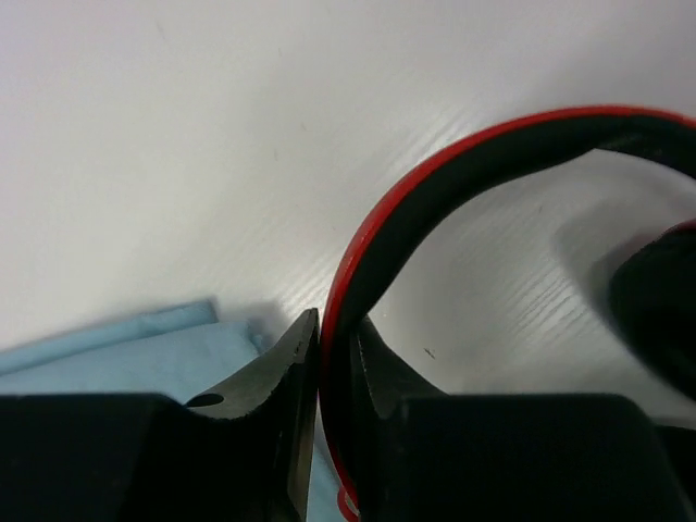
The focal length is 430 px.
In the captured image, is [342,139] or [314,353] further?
[342,139]

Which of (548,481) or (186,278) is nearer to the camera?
(548,481)

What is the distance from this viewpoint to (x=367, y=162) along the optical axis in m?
0.207

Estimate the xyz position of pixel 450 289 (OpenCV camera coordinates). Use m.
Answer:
(0.048, 0.012, 0.204)

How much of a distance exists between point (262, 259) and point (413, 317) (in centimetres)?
8.2

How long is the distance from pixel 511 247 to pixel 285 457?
0.515 feet

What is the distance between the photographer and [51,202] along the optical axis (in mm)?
250

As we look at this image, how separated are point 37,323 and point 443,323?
23.9cm

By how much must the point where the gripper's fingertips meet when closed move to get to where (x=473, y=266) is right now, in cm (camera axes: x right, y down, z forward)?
(6.3, -1.8, 5.2)

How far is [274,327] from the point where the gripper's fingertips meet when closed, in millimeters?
84

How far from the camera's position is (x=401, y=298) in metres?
0.209

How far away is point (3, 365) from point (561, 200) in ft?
1.007

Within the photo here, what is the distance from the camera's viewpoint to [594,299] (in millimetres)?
191

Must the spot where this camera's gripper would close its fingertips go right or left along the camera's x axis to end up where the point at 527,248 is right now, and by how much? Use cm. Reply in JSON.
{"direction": "right", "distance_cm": 8.6}

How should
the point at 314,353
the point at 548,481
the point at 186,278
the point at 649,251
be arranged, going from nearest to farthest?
the point at 548,481
the point at 314,353
the point at 649,251
the point at 186,278

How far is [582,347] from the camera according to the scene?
194 millimetres

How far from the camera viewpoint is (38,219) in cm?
25.3

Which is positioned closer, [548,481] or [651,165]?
[548,481]

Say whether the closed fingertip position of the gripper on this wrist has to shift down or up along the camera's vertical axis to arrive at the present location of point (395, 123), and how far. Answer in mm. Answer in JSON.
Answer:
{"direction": "up", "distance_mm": 86}

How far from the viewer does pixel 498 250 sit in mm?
198

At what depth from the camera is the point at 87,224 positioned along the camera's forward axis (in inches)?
9.67

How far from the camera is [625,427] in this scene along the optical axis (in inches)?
1.26

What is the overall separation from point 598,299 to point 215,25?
228mm

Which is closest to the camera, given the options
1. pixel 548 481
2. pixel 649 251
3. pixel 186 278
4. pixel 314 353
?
pixel 548 481

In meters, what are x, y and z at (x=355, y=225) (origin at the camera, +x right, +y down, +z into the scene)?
(0.002, -0.019, 0.211)

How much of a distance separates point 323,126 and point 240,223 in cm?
6.5

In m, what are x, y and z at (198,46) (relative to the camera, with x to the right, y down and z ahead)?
(-0.079, -0.113, 0.221)
